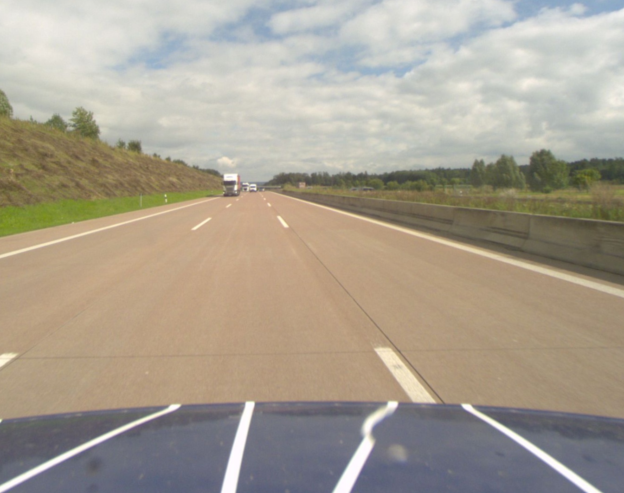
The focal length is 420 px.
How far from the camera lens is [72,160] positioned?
41.2m

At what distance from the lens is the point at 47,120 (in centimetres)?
5763

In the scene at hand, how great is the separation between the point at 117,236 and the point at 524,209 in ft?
41.2

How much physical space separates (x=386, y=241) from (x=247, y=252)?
4.15m

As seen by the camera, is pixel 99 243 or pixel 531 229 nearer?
pixel 531 229

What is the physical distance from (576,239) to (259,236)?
8510mm

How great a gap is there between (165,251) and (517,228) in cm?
851

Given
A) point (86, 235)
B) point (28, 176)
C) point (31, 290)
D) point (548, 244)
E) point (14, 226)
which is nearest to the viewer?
point (31, 290)

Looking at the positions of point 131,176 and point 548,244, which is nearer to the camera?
point 548,244

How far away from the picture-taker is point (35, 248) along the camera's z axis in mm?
11632

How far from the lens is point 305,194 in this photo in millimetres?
52116

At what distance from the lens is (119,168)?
5521cm

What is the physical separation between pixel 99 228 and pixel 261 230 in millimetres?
7544

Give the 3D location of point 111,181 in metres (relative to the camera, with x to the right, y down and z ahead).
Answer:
(-22.80, -7.14, 44.18)

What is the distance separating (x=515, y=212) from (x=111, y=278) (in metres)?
9.37

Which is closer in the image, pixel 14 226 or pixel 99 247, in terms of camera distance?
pixel 99 247

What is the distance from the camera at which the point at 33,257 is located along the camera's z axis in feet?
32.4

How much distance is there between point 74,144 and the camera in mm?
50478

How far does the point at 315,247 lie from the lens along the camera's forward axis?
11.5 meters

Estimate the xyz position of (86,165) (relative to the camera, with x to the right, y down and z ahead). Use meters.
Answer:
(-25.84, -9.08, 44.22)

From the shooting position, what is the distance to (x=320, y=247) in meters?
11.4

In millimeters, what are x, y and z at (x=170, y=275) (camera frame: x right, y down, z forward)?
(-2793, 561, 7974)

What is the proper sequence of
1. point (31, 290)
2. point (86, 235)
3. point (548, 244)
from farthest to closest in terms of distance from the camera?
point (86, 235) > point (548, 244) > point (31, 290)
